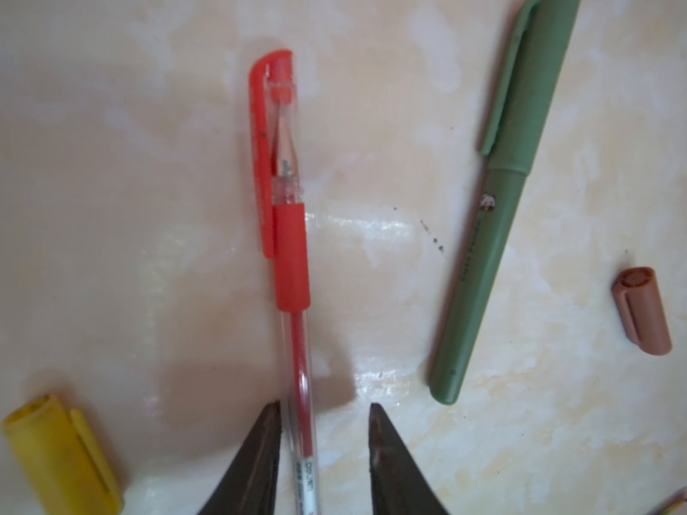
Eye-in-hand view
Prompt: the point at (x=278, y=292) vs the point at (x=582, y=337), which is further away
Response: the point at (x=582, y=337)

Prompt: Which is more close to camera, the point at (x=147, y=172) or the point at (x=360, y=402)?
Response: the point at (x=147, y=172)

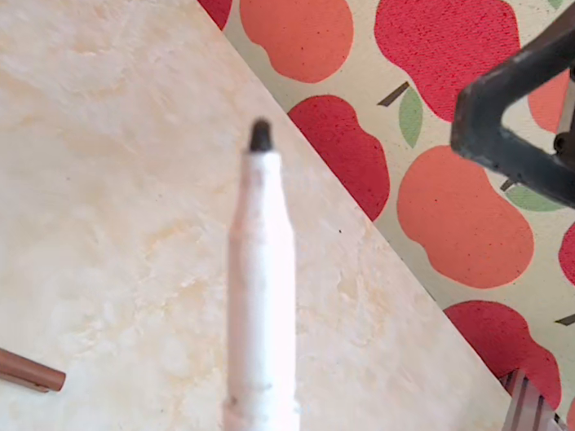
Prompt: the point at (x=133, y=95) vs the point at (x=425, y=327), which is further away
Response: the point at (x=425, y=327)

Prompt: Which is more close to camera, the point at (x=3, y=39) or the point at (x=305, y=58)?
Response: the point at (x=3, y=39)

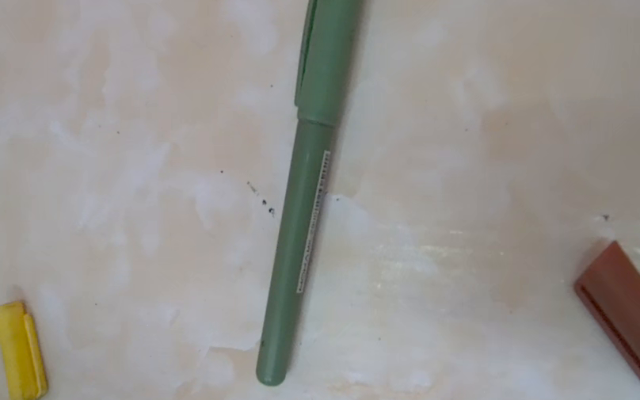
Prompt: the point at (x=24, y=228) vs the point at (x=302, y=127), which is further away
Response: the point at (x=24, y=228)

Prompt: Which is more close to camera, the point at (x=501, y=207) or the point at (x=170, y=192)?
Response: the point at (x=501, y=207)

